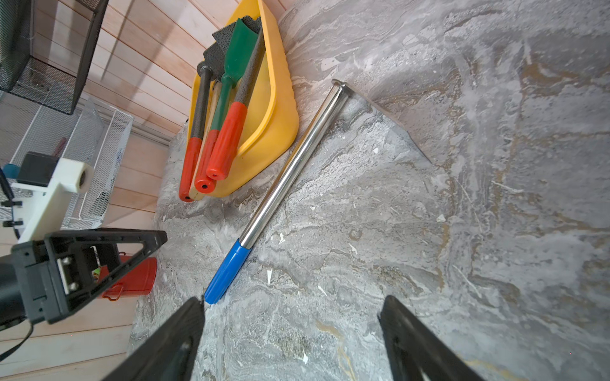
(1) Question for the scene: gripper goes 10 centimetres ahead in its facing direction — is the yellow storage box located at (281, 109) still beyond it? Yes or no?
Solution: yes
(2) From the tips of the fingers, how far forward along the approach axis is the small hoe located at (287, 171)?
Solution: approx. 20.6 centimetres
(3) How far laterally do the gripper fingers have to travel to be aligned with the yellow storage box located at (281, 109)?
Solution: 1.8 centimetres to the left
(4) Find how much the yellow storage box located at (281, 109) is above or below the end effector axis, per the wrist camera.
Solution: 4.9 centimetres up
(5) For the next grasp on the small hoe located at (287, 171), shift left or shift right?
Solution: left
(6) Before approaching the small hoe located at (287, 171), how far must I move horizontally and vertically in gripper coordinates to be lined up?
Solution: 1.1 centimetres to the left and 2.2 centimetres down
